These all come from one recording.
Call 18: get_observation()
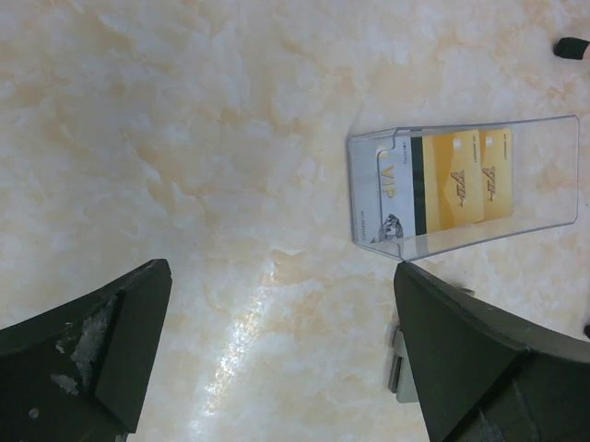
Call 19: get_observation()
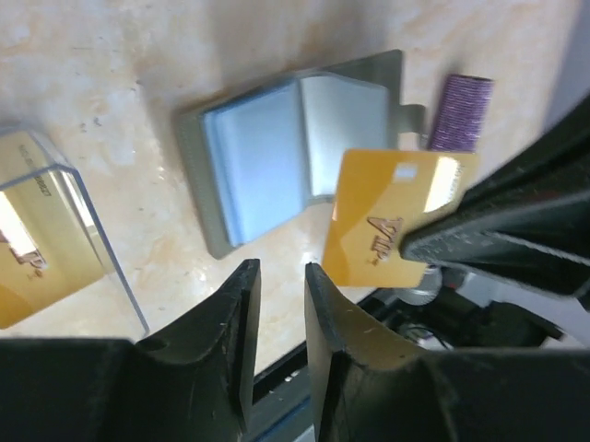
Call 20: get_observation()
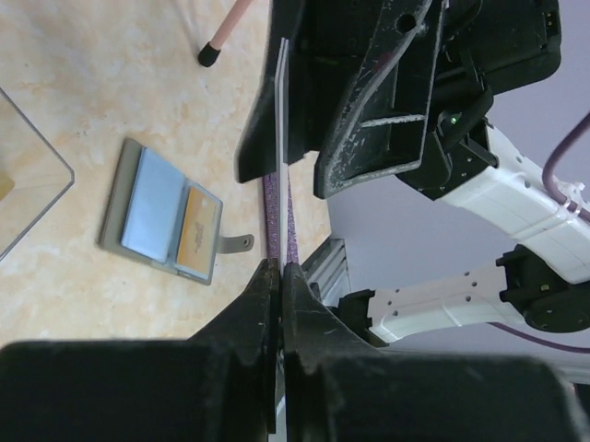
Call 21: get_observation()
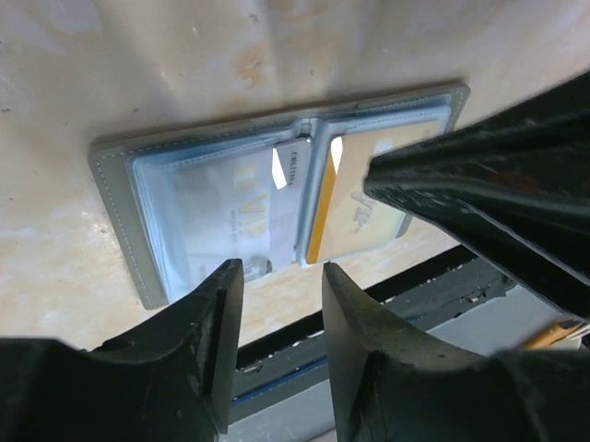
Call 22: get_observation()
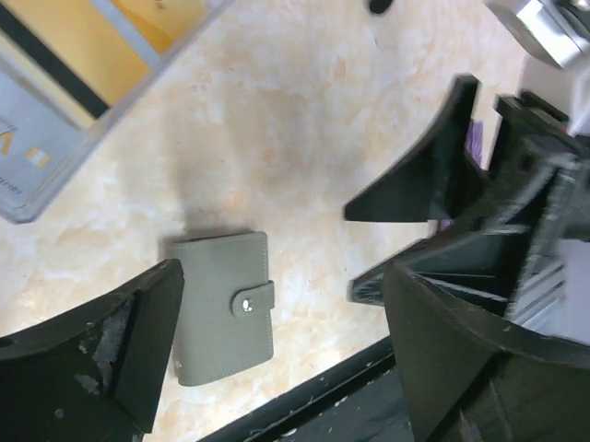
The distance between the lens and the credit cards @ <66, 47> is 9 inches.
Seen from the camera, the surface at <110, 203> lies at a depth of 10 inches.
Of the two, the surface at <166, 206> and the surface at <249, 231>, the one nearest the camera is the surface at <166, 206>.
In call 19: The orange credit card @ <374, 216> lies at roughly 7 inches from the camera.
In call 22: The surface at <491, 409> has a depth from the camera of 3 inches.
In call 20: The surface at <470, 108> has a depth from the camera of 11 inches.
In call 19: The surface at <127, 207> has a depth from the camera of 9 inches.
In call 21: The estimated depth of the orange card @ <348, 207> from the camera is 8 inches.
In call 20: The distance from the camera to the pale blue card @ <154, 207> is 14 inches.
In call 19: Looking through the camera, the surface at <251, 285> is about 5 inches away.
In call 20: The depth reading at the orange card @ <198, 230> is 17 inches.
